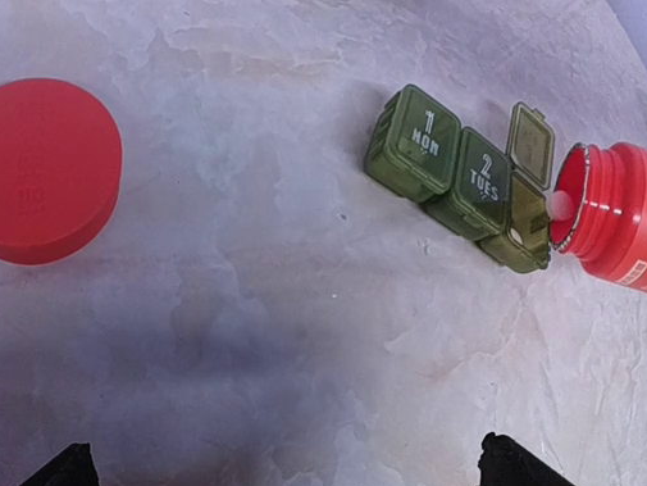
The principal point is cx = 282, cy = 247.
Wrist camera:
Question: Assuming camera axes x forward, y left, z up, what's the position vector of the red pill bottle with respect to the gripper fingertips, in mm?
Answer: (24, -110, 58)

